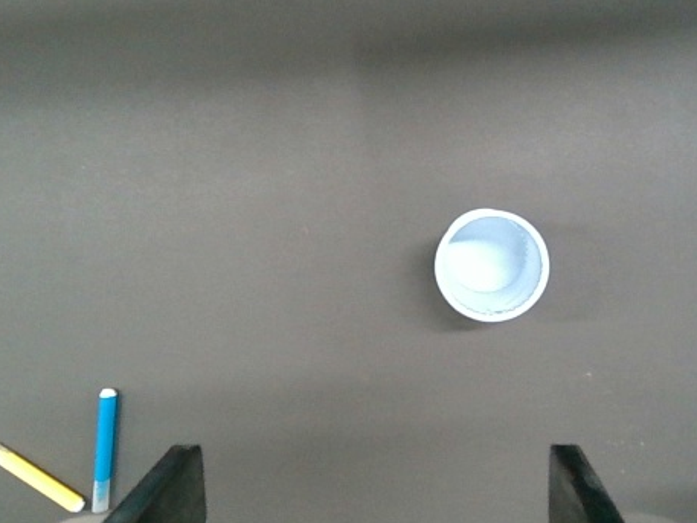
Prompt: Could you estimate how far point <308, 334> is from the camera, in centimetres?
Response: 60.1 cm

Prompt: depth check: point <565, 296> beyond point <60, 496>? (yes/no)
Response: no

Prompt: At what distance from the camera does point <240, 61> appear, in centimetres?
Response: 59.3 cm

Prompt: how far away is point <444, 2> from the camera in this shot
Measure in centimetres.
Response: 55.3 cm

